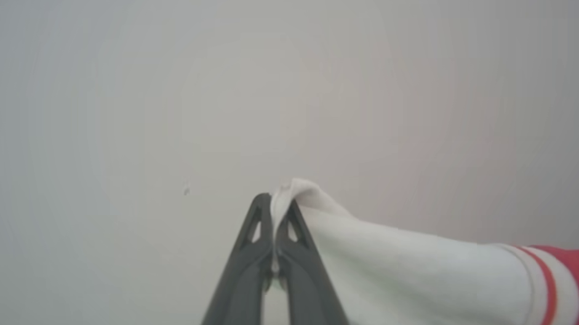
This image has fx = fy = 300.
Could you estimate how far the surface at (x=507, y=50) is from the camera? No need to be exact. Roughly 0.40 metres
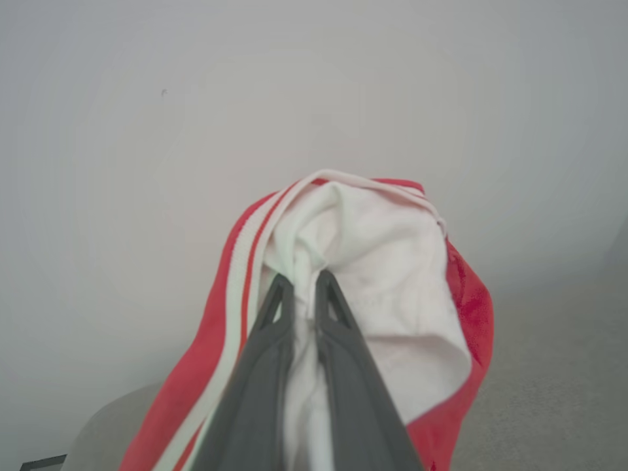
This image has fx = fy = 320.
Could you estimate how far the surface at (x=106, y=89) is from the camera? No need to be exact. Roughly 0.32 metres
